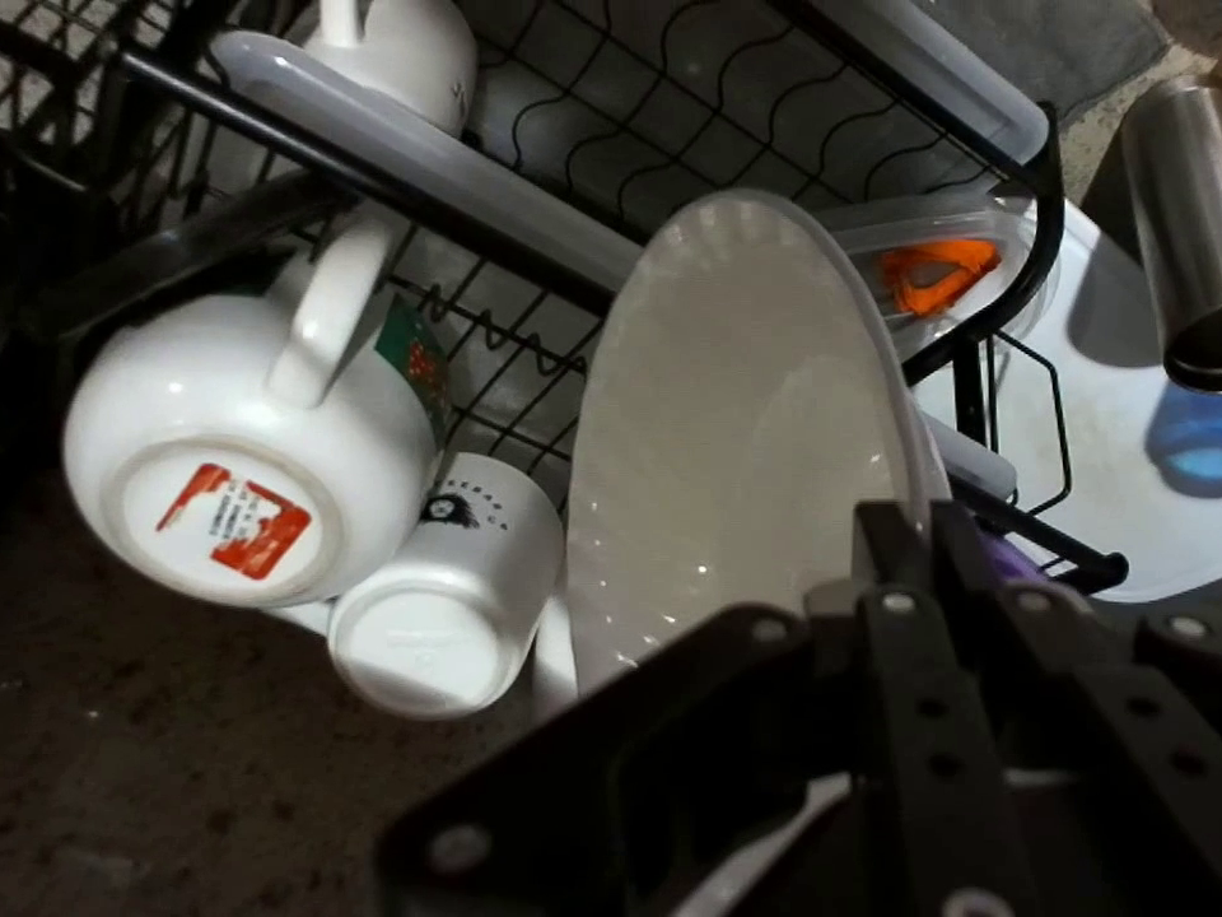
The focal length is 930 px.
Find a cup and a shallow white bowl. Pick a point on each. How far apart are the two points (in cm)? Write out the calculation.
Cup: pixel (252, 431), depth ≈ 28.7 cm
Shallow white bowl: pixel (750, 428), depth ≈ 23.1 cm
Gap across the image ≈ 15.2 cm
Depth gap = 28.7 - 23.1 = 5.6 cm
Total distance = sqrt(gap across the image^2 + depth gap^2) = sqrt(15.2^2 + 5.6^2) = 16.2 cm
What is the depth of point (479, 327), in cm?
38.4
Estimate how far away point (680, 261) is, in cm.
22.6
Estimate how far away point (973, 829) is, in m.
0.078
